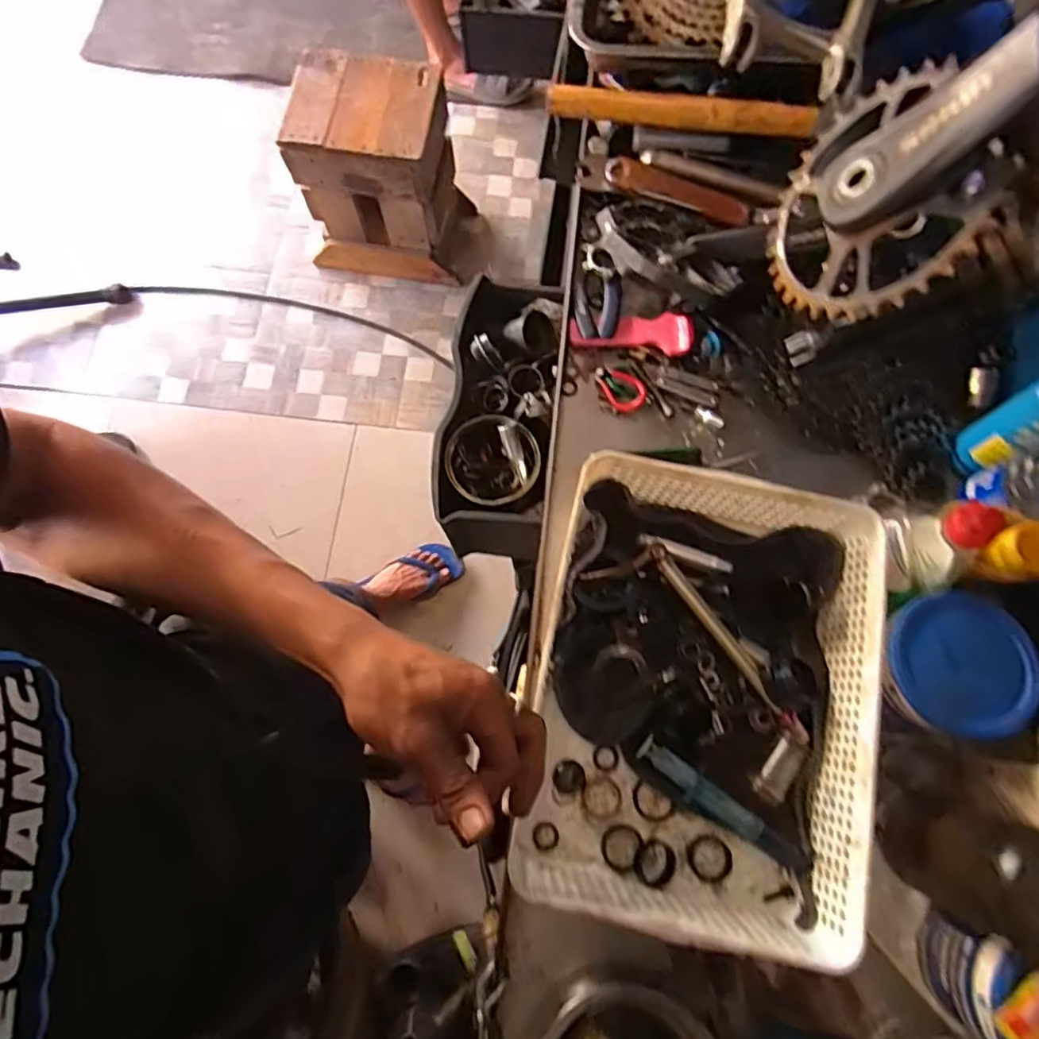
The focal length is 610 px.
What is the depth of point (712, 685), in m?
0.445
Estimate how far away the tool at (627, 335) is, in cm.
59.9
